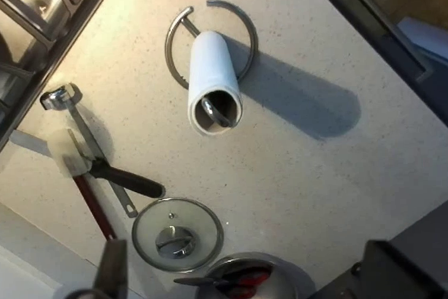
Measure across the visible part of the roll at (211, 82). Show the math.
Real span: about 4.7 cm
Edge pixels: (189, 86), (235, 78)
Span in the image = sqrt((235 - 189)^2 + (86 - 78)^2) = 47 px
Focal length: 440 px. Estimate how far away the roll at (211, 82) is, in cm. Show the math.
Depth = focal length * real span / span in the image = 440 * 4.7 / 47 = 44.0 cm
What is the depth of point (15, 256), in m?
0.778
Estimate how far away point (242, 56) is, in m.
0.667
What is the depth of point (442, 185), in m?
0.751
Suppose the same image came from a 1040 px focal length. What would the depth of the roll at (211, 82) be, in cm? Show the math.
Depth = focal length * real span / span in the image = 1040 * 4.7 / 47 = 104.0 cm
